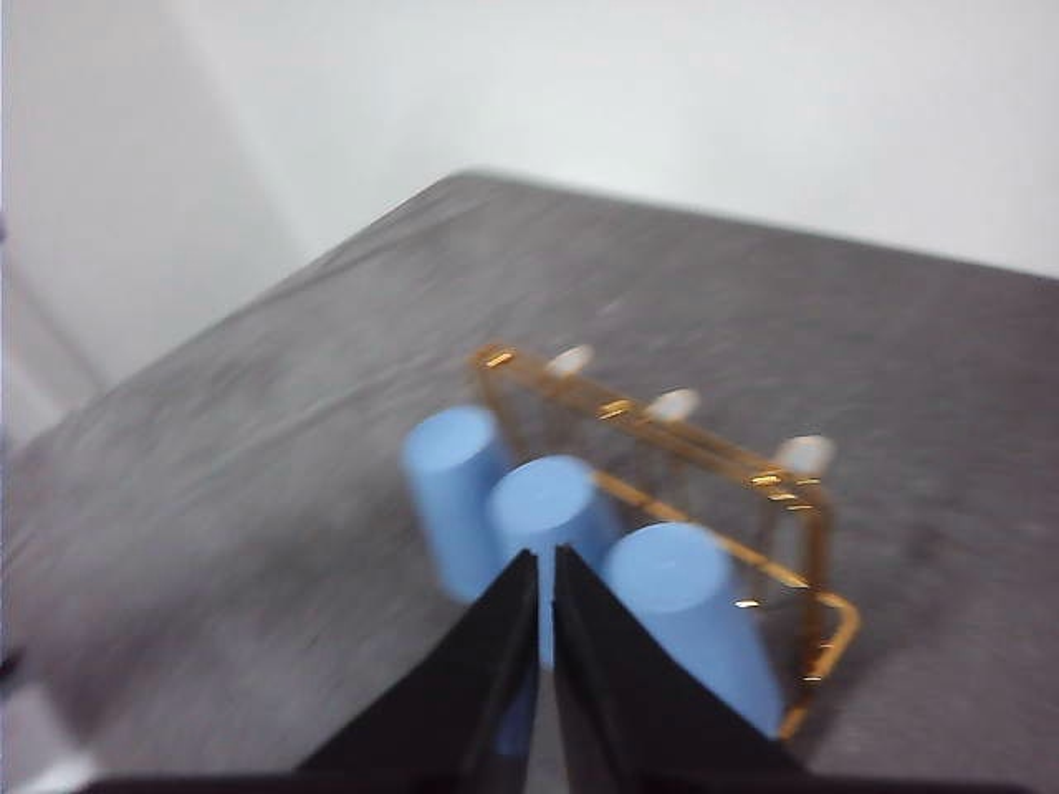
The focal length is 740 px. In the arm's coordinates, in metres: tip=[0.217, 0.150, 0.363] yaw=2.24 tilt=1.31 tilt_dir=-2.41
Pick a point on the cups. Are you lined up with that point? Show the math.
Cups: at (556, 505)
Spot straight below the gripper: below the picture
Error right in the picture ≈ -0.035 m
Error up in the picture ≈ 0.199 m
Picture right, in the arm's axes = (cos(yaw), sin(yaw)) = (cos(2.24), sin(2.24)) = (-0.620, 0.784)
Picture up, in the arm's axes = (-sin(yaw), cos(yaw)) = (-0.784, -0.620)
Move = error right × picture right + error up × picture up = -0.035 × (-0.620, 0.784) + 0.199 × (-0.784, -0.620) = (-0.134, -0.151) m
New position = tip + move = (0.217, 0.150) + (-0.134, -0.151) = (0.083, -0.001) m
Distance to move = √((-0.134)² + (-0.151)²) = 0.202 m
Lined up (within 0.02 m)? 0.202 ≥ 0.02, so no
